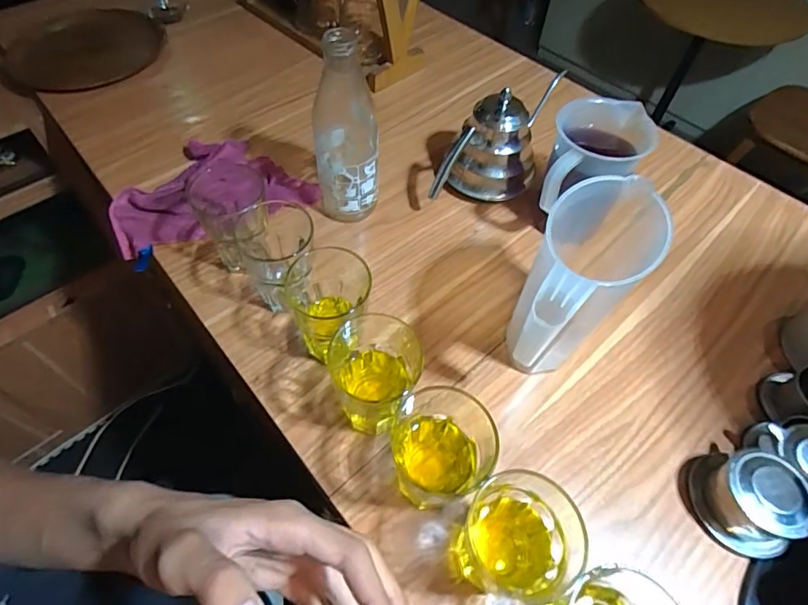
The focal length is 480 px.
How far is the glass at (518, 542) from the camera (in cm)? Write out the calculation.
Edge pixels: (449, 548), (588, 548)
Physical size: about 12.1 cm
Apparent size = 588 - 449 = 139 px
Distance from the camera = focal length * physical size / apparent size = 480 * 12.1 / 139 = 41.8 cm
